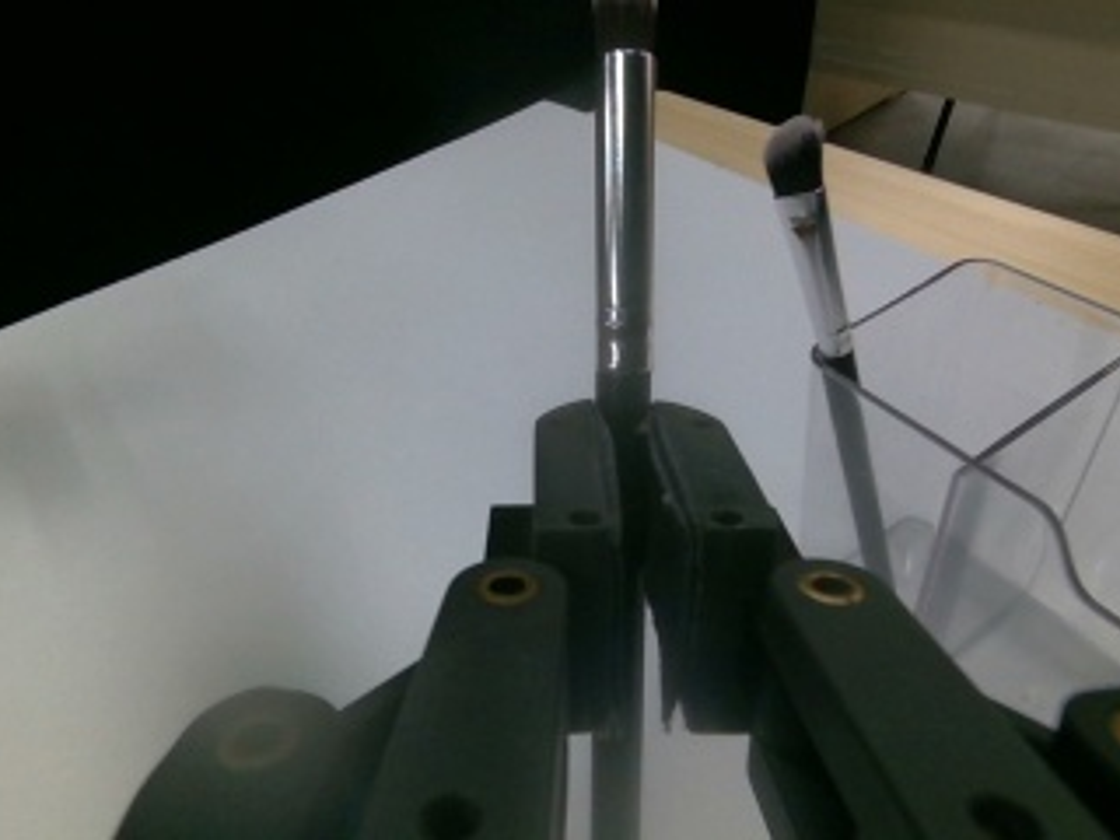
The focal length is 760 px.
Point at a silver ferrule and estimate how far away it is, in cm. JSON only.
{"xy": [624, 110], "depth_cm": 8.1}
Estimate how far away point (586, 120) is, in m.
0.539
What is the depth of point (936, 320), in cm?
19.3
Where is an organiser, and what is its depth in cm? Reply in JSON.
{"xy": [1079, 449], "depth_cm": 17.7}
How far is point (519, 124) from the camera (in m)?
0.557
